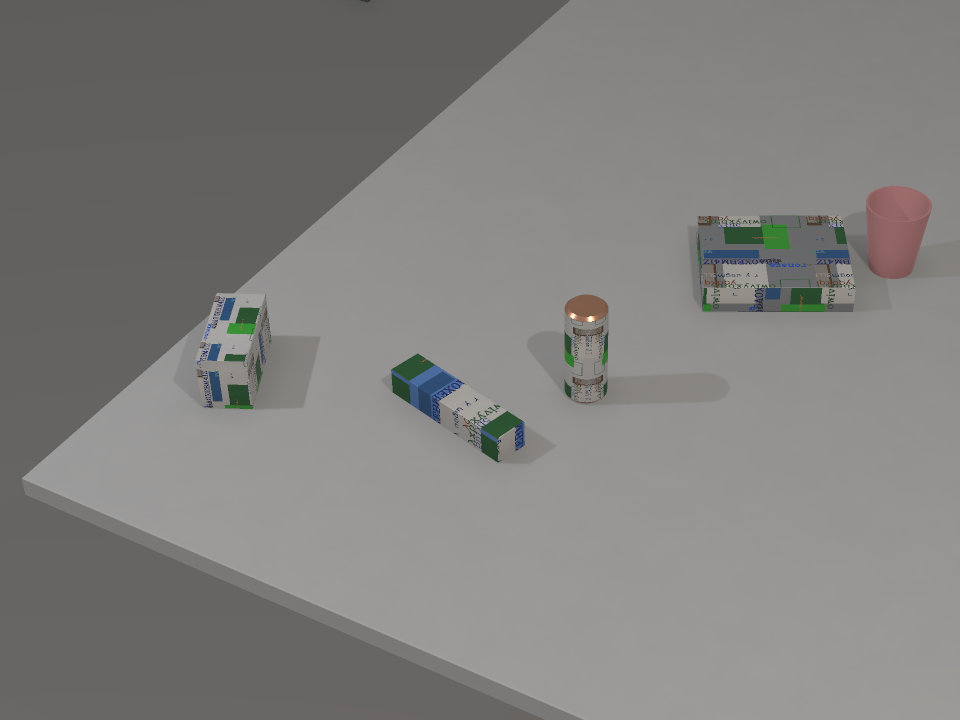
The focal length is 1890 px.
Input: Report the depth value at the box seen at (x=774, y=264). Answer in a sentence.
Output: The distance from the camera to the box seen at (x=774, y=264) is 8 ft.
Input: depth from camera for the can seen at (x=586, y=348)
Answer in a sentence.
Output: The z-distance from the camera to the can seen at (x=586, y=348) is 7 ft.
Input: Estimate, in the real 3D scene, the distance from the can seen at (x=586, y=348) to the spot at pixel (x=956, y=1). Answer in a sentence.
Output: As the crow flies, the can seen at (x=586, y=348) to the spot at pixel (x=956, y=1) is 4 ft.
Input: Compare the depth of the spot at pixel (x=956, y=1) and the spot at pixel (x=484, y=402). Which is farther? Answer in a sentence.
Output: Of the pair the spot at pixel (x=956, y=1) and the spot at pixel (x=484, y=402), the one farther out is the spot at pixel (x=956, y=1).
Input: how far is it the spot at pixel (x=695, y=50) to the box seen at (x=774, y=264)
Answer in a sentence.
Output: The estimated distance from the box seen at (x=774, y=264) to the spot at pixel (x=695, y=50) is 2 ft.
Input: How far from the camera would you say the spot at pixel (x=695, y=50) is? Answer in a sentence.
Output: The camera is separated from the spot at pixel (x=695, y=50) by 10 ft.
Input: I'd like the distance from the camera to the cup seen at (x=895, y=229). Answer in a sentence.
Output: The cup seen at (x=895, y=229) appears at a camera distance of 8 ft.
